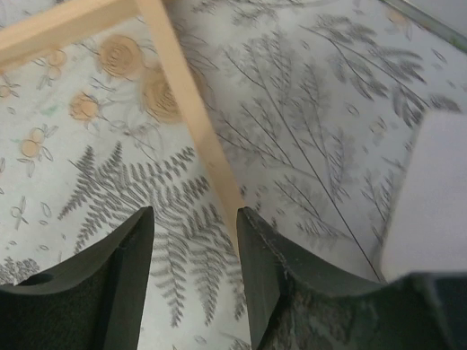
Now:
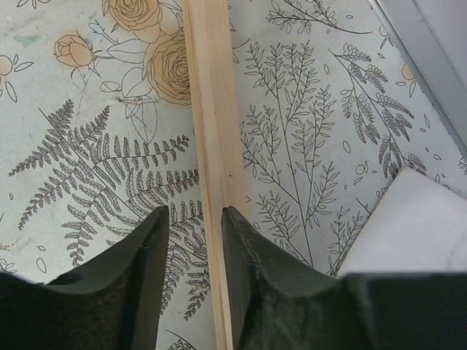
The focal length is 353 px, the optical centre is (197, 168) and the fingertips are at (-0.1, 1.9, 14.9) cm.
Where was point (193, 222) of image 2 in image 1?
[218, 223]
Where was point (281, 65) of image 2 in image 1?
[258, 57]
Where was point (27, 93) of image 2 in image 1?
[58, 151]
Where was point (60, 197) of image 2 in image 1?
[100, 228]
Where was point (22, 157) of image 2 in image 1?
[64, 202]
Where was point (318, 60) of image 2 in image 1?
[293, 40]
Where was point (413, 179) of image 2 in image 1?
[445, 120]
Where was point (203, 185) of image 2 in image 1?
[213, 187]
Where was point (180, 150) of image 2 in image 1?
[187, 161]
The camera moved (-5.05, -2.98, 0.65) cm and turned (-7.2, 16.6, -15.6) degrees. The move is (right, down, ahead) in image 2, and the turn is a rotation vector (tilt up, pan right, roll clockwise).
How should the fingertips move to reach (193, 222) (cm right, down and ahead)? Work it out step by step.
In image 1: (218, 223)
Lens distortion: small
With the camera's turn undone = (218, 223) rotated by (7.2, -16.6, 15.6) degrees = (106, 169)
Shift in x = 106 − 193 = -87 px
Pixels from centre = 106 − 197 = -91 px
Depth = (focal length × move right − pixels from centre × move ahead) / shift = (353 × (-5.05) − (-91) × 0.65) / (-87) = (-1782.65 − (-59.15)) / (-87) = -1723.5 / (-87) = 19.8 cm
Right of the camera = (x − centre x) × depth / focal length = (193 − 197) × 19.8 / 353 = -0.2 cm
Down from the camera = (y − centre y) × depth / focal length = (222 − 168) × 19.8 / 353 = 3.0 cm
From the fingertips = (right, down, depth) − fingertips = (-0.2, 3.0, 19.8) − (-0.1, 1.9, 14.9) = (-0.1, 1.1, 4.9) cm
Between the fingers? no
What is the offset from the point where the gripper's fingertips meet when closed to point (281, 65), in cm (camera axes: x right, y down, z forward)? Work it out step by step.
In image 1: (258, 57)
Lens distortion: small
With the camera's turn undone = (258, 57) rotated by (7.2, -16.6, 15.6) degrees = (191, 17)
Shift in x = 191 − 281 = -90 px
Pixels from centre = 191 − 197 = -6 px
Depth = (focal length × move right − pixels from centre × move ahead) / shift = (353 × (-5.05) − (-6) × 0.65) / (-90) = (-1782.65 − (-3.9)) / (-90) = -1778.75 / (-90) = 19.8 cm
Right of the camera = (x − centre x) × depth / focal length = (281 − 197) × 19.8 / 353 = 4.7 cm
Down from the camera = (y − centre y) × depth / focal length = (65 − 168) × 19.8 / 353 = -5.8 cm
From the fingertips = (right, down, depth) − fingertips = (4.7, -5.8, 19.8) − (-0.1, 1.9, 14.9) = (4.8, -7.7, 4.9) cm
Between the fingers? no
